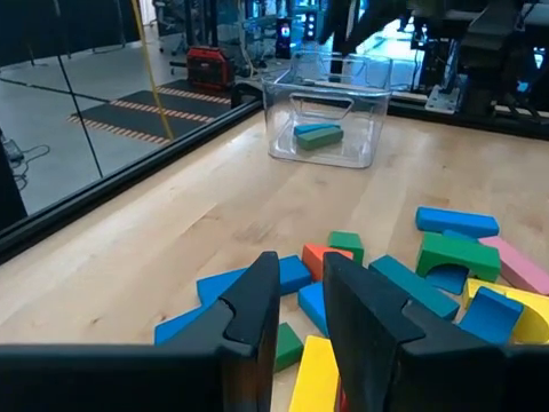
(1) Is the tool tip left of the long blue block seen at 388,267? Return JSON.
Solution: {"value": true}
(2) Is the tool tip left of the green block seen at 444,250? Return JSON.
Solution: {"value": true}
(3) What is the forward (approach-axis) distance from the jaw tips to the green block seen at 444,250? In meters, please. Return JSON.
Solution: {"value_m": 0.182}
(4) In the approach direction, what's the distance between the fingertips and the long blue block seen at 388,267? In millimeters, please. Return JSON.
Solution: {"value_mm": 180}
